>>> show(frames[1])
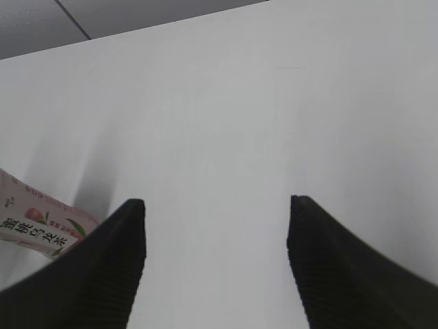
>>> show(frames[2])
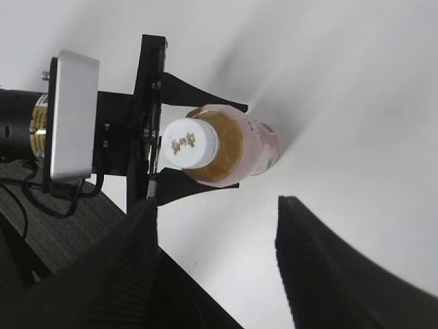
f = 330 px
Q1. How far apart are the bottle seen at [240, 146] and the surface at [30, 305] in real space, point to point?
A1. About 19.6 centimetres.

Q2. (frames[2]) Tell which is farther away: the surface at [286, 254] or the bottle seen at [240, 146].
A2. That's the bottle seen at [240, 146].

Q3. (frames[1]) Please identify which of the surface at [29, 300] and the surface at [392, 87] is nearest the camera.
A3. The surface at [29, 300] is the nearer one.

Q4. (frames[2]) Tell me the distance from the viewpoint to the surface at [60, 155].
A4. I'd say 19.3 centimetres.

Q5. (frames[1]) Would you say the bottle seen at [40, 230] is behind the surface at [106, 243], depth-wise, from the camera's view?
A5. Yes.

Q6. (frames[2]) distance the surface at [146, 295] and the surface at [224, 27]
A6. 37.0 centimetres or so.

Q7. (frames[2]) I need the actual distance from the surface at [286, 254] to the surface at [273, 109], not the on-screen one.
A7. Around 30.1 centimetres.

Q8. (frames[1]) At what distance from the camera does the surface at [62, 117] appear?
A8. About 54.6 centimetres.

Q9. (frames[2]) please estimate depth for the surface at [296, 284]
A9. 9.8 centimetres or so.

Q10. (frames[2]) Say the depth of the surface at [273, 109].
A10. 39.4 centimetres from the camera.

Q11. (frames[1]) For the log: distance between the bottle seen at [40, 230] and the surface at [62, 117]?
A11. About 26.7 centimetres apart.

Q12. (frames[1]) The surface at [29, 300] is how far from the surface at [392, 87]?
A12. Just about 39.9 centimetres.

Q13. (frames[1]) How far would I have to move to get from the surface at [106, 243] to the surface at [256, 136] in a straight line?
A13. About 33.2 centimetres.

